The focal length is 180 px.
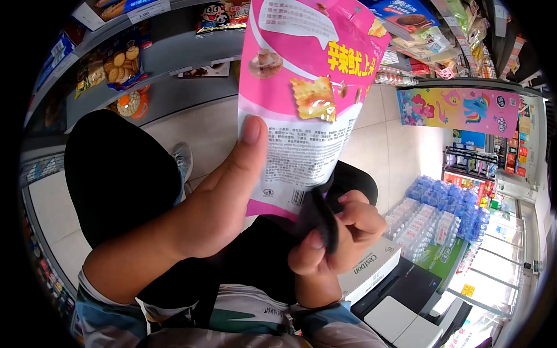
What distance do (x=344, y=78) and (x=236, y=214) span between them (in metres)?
0.116

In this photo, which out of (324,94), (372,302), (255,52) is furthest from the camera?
(372,302)

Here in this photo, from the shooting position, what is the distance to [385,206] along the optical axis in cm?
140.2

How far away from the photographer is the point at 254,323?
243 millimetres

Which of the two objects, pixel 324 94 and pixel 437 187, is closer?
pixel 324 94

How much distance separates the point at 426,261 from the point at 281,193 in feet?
5.336

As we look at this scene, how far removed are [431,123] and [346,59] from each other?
58.06 inches

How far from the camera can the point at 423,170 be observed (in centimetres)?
178.7

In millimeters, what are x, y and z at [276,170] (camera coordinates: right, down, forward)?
(-11, -3, 134)

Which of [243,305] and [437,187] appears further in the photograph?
[437,187]

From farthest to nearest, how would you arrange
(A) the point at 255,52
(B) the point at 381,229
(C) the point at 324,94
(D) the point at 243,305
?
(D) the point at 243,305
(B) the point at 381,229
(C) the point at 324,94
(A) the point at 255,52

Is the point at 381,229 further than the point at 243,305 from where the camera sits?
No

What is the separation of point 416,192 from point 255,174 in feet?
6.338

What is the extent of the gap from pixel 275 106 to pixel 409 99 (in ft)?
5.096

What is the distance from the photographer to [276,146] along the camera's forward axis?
119mm

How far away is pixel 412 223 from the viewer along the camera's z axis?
3.922 ft

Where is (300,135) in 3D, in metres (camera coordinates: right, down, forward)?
(0.006, -0.026, 0.118)

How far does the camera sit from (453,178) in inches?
88.01

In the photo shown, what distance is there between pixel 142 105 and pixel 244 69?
0.582 meters

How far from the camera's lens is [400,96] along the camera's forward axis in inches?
47.74

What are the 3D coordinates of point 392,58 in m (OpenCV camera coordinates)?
(0.422, -0.486, 0.539)

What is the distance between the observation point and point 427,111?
1.034 m

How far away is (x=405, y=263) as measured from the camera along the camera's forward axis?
3.320 ft
